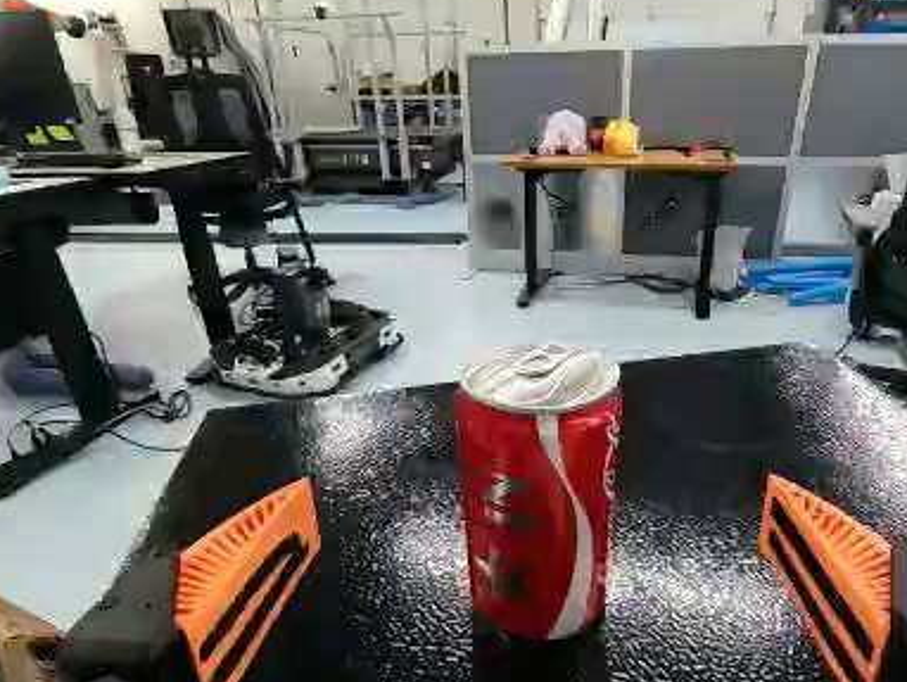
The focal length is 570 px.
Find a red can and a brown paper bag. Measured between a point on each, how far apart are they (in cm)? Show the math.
Red can: pixel (540, 409), depth ≈ 17.5 cm
Brown paper bag: pixel (1, 647), depth ≈ 79.8 cm
Gap across the image ≈ 86.0 cm
Depth gap = 79.8 − 17.5 = 62.3 cm
Total distance = √(gap across the image² + depth gap²) = √(86.0² + 62.3²) = 106.2 cm
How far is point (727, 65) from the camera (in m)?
2.673
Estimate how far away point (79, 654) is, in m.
0.110
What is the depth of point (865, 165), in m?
2.886
